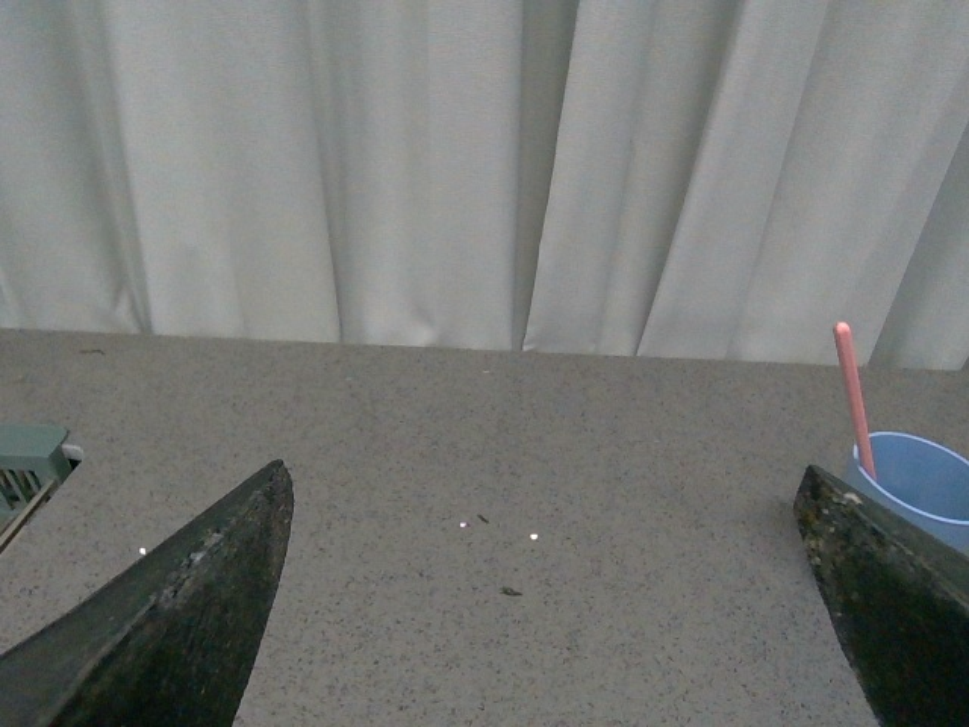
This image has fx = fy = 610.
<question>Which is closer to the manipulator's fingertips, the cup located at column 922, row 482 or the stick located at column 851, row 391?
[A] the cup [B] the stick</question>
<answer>[B]</answer>
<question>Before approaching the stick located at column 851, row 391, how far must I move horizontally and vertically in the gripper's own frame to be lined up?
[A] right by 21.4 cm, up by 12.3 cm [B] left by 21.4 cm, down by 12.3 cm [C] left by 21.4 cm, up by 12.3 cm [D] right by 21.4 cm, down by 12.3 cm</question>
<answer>[D]</answer>
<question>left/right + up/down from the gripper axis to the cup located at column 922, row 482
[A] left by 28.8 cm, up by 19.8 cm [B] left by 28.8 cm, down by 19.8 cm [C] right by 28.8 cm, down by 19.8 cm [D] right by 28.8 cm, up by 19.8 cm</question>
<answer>[C]</answer>
